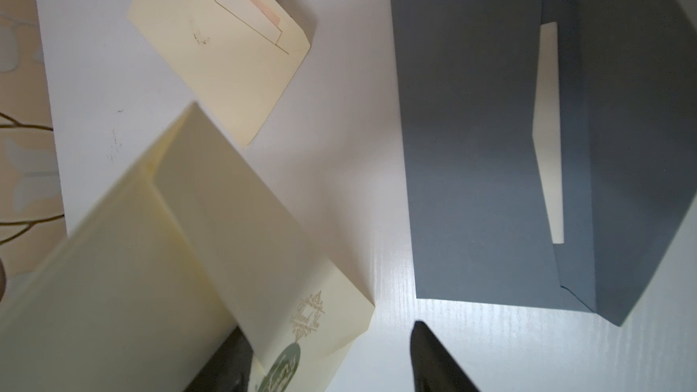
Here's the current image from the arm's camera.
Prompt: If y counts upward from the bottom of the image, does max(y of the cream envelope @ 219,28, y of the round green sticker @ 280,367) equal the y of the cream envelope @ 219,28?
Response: Yes.

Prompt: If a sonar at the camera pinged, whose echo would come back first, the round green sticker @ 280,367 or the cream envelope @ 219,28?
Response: The round green sticker.

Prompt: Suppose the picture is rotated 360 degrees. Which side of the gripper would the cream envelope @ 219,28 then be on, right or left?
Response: Left.

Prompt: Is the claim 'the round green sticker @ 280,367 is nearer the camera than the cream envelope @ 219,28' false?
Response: No.

